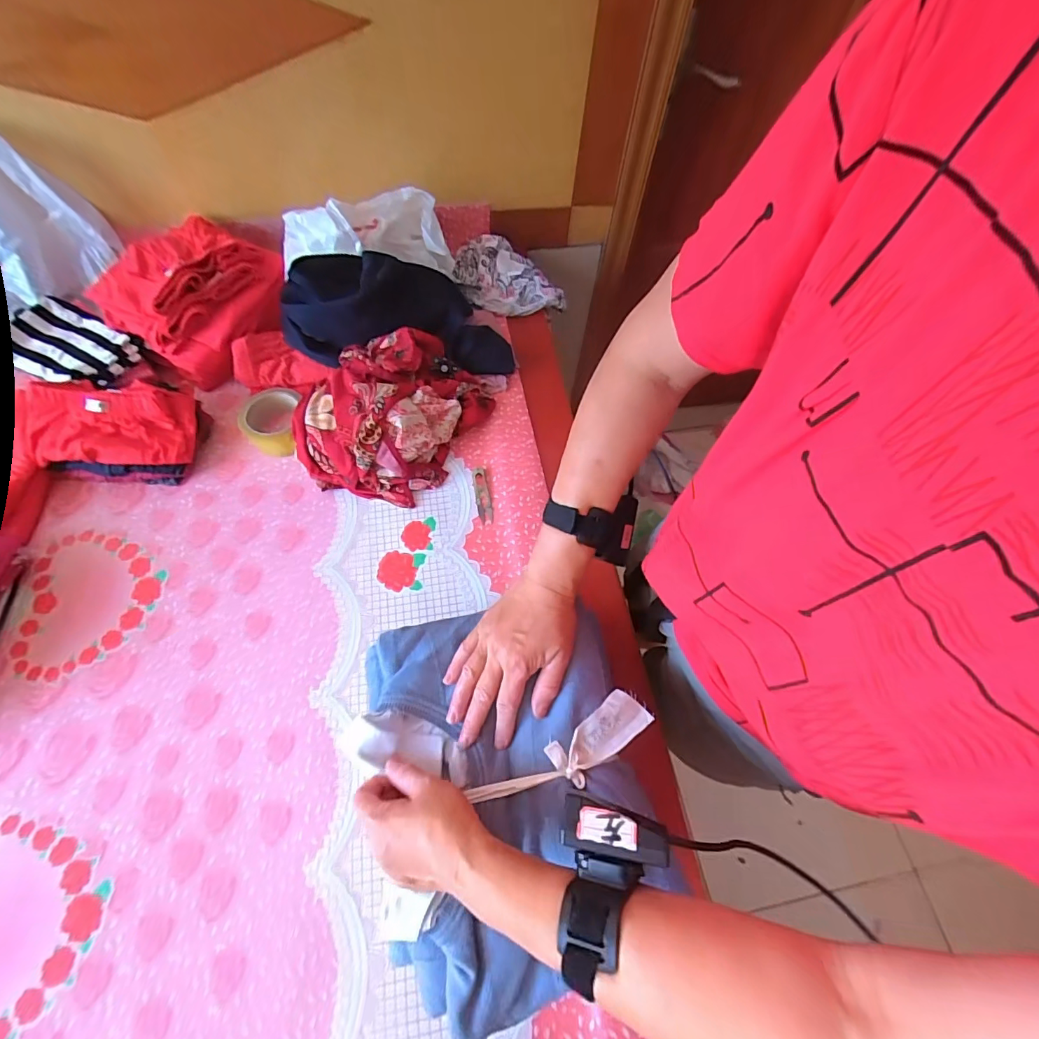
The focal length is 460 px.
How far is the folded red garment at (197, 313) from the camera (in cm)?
72.8
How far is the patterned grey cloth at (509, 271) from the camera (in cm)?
87.0
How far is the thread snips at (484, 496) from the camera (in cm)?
70.0
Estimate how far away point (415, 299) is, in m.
0.676
